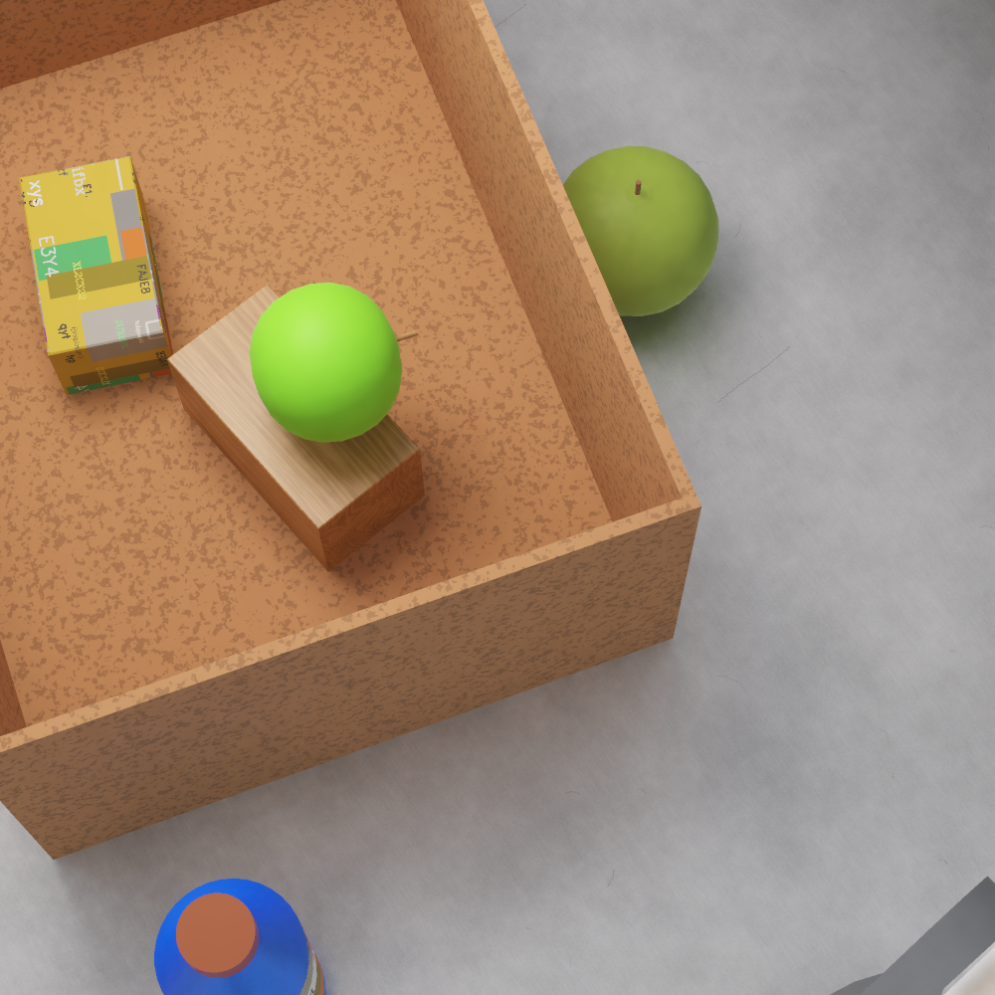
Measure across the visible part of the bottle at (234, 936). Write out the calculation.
Real size: about 5.9 cm
Edges: (157, 936), (306, 936)
Size in pixels = 306 - 157 = 149 px
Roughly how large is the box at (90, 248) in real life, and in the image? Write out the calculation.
Real size: about 10.6 cm
Edges: (75, 167), (116, 384)
Size in pixels = sqrt((116 - 75)^2 + (384 - 167)^2) = 221 px
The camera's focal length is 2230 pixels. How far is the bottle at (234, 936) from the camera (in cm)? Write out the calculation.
Distance from the camera = focal length * real size / size in pixels = 2230 * 5.9 / 149 = 88.3 cm
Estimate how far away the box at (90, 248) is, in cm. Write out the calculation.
Distance from the camera = focal length * real size / size in pixels = 2230 * 10.6 / 221 = 107.0 cm
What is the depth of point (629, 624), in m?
0.993
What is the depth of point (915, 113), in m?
1.140
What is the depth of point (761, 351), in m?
1.092
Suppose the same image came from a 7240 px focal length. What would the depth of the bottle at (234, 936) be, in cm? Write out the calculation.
Distance from the camera = focal length * real size / size in pixels = 7240 * 5.9 / 149 = 286.7 cm
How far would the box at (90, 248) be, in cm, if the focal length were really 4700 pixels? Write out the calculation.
Distance from the camera = focal length * real size / size in pixels = 4700 * 10.6 / 221 = 225.4 cm
